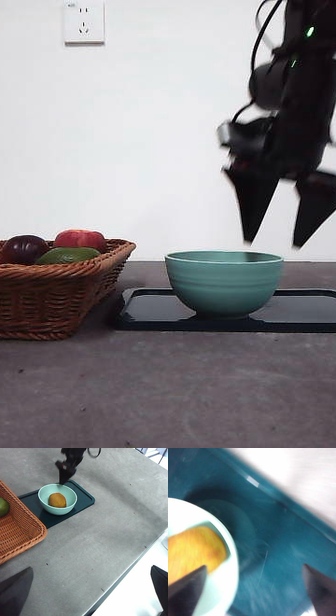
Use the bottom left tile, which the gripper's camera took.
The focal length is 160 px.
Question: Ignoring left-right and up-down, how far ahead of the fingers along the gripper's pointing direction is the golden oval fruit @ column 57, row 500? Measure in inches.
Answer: about 16.2 inches

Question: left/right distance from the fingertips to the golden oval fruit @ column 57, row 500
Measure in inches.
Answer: left 4.5 inches

